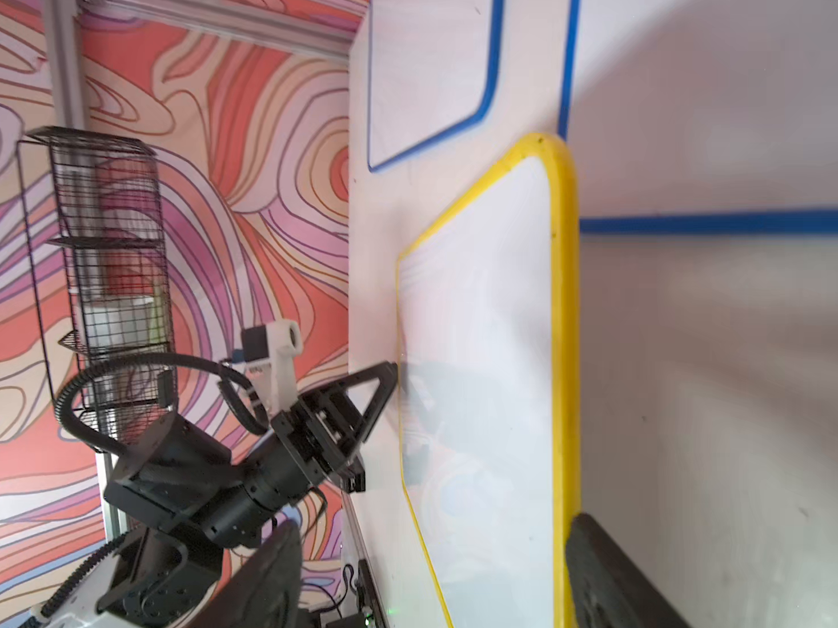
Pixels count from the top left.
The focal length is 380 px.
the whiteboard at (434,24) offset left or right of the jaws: Left: 0.5 centimeters.
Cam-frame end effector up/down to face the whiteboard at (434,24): Up.
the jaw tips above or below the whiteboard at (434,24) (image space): Below.
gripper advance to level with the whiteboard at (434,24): 28.3 centimeters.
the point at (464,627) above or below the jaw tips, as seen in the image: Below.
